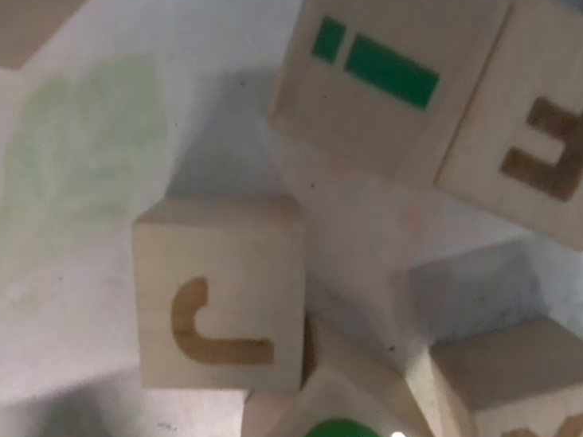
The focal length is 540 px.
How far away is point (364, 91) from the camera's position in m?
0.089

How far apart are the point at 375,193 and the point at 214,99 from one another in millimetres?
39

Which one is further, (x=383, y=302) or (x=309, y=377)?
(x=383, y=302)

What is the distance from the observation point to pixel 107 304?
12.2cm

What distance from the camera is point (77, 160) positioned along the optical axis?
4.58 inches

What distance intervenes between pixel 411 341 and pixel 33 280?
0.293ft

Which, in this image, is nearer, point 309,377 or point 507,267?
point 309,377

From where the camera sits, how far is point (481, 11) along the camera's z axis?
88 mm

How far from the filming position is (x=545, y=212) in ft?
0.306

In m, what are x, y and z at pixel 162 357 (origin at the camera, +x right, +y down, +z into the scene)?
(-0.023, 0.024, 0.094)

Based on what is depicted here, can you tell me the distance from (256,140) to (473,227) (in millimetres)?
51

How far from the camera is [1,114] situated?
0.373 ft

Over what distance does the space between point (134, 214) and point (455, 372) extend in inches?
3.03

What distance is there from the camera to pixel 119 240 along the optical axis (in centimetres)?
11.9

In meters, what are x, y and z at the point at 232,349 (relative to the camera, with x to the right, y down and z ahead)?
(-0.011, 0.022, 0.095)

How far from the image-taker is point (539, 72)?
9.0 centimetres

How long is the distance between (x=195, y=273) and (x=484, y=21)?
0.191 feet

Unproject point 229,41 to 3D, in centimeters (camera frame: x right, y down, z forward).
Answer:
(-1.3, -3.2, 11.5)

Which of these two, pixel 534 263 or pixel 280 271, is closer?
pixel 280 271

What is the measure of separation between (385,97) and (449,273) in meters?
0.051

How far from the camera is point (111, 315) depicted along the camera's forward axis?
122 mm
